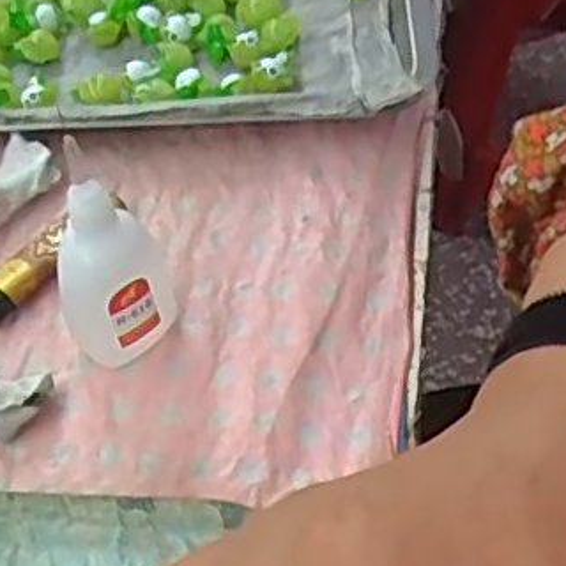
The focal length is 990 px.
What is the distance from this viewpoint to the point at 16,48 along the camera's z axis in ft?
1.668

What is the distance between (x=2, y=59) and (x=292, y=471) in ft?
0.889

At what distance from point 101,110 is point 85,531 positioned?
0.209 meters

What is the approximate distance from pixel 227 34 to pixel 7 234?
156 millimetres

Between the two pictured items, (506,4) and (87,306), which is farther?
(506,4)

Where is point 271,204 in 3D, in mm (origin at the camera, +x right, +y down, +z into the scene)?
(-5, -36, 450)

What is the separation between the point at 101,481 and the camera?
0.366 m

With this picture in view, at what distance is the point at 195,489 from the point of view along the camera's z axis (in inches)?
14.38

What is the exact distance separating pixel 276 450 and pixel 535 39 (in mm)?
1241

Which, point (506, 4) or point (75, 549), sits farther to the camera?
point (506, 4)

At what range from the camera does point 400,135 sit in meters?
0.480

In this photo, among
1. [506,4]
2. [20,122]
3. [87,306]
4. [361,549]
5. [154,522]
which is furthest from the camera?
[506,4]

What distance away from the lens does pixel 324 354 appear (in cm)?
40.3

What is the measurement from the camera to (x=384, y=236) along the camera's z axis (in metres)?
0.444

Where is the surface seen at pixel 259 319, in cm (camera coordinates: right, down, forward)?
(-1.0, 1.5, 41.2)

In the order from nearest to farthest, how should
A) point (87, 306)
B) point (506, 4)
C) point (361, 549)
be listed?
point (361, 549) → point (87, 306) → point (506, 4)

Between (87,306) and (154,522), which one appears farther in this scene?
(87,306)

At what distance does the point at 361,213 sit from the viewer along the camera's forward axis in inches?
17.58

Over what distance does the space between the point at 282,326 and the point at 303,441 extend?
5.4cm

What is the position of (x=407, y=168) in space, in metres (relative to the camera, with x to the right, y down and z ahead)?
(0.059, -0.054, 0.472)

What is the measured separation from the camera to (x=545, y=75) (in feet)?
5.092

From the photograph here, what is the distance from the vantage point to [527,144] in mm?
339

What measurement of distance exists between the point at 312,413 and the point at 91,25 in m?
0.248
